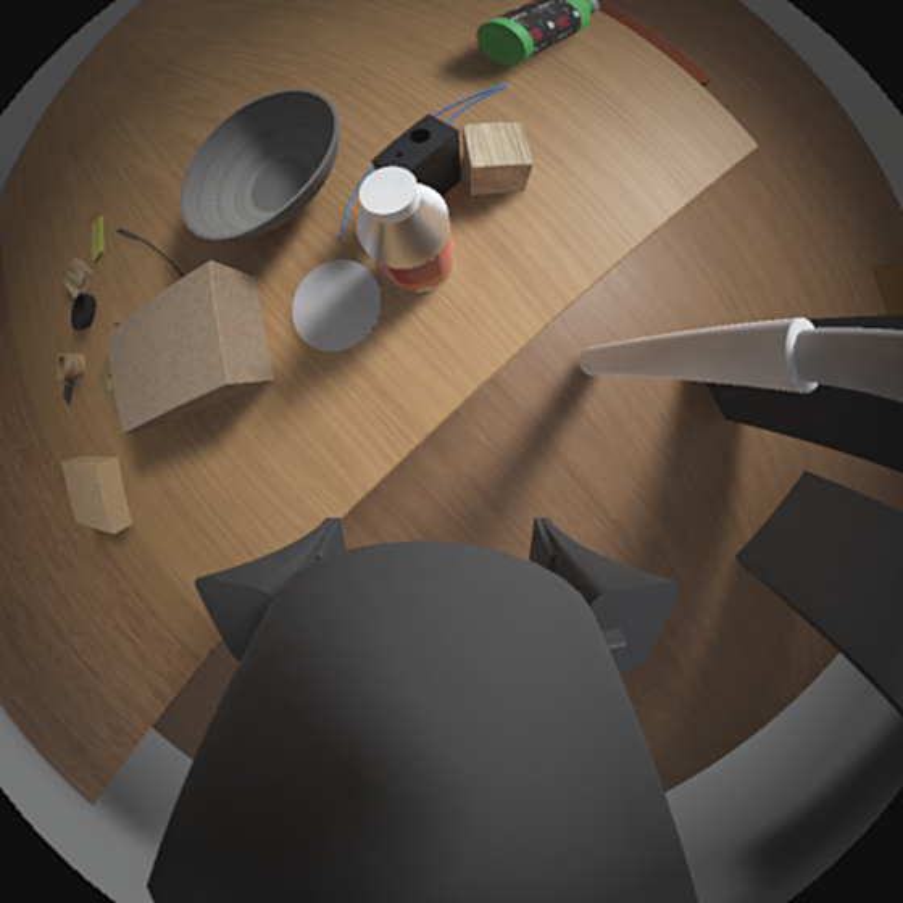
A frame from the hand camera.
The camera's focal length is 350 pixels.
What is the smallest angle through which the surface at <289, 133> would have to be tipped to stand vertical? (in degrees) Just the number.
44

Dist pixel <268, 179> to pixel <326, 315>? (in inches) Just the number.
7.1

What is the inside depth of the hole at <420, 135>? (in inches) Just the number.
0.5

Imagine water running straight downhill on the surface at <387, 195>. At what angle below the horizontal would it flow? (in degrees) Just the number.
0

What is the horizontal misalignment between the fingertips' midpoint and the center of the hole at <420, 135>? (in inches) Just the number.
9.4

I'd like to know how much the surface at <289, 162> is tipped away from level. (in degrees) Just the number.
2

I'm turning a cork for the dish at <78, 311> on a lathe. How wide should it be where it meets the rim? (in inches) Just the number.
1.9

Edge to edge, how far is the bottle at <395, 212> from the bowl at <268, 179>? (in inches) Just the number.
2.8

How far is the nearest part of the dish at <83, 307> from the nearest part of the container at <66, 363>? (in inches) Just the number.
1.4

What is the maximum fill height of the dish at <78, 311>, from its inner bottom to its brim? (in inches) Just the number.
0.7

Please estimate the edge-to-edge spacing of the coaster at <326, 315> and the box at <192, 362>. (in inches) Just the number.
1.4

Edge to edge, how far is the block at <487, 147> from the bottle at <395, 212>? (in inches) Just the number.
2.1

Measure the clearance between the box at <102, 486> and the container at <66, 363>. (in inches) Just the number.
4.7

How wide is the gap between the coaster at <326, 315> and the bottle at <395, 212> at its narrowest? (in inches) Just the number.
0.5

